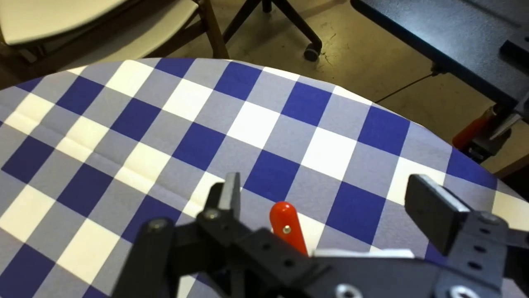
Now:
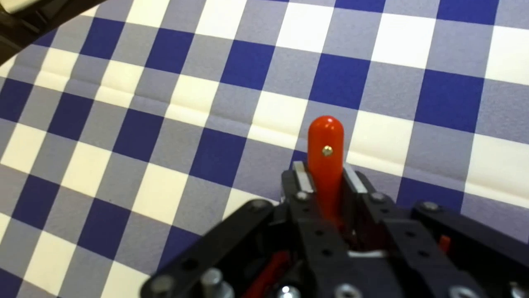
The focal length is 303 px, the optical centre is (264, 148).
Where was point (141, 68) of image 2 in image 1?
[106, 128]
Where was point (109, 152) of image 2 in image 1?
[53, 200]
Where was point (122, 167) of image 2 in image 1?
[60, 217]
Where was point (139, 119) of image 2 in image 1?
[91, 175]
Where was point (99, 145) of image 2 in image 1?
[45, 191]
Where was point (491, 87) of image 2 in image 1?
[390, 207]
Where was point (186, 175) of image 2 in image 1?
[118, 237]
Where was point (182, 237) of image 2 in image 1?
[97, 297]
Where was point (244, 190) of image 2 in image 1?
hidden
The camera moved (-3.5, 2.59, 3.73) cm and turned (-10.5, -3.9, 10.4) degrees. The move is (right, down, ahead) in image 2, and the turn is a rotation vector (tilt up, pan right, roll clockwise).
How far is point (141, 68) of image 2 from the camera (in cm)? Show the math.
In image 1: (106, 128)
Lens distortion: small
With the camera's turn undone = (106, 128) rotated by (10.5, 3.9, -10.4) degrees = (122, 100)
Parallax in y = 100 - 68 = 32 px
Pixels from centre = 100 - 148 = -48 px
Depth = (focal length · move down - pixels from centre · move ahead) / parallax = (303 · 2.59 - (-48) · 3.73) / 32 = (784.77 - (-179.04)) / 32 = 963.81 / 32 = 30.1 cm
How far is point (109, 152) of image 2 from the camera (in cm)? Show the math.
In image 1: (53, 200)
Lens distortion: small
With the camera's turn undone = (53, 200) rotated by (10.5, 3.9, -10.4) degrees = (94, 176)
Parallax in y = 176 - 152 = 24 px
Pixels from centre = 176 - 148 = 28 px
Depth = (focal length · move down - pixels from centre · move ahead) / parallax = (303 · 2.59 - 28 · 3.73) / 24 = (784.77 - 104.44) / 24 = 680.33 / 24 = 28.3 cm
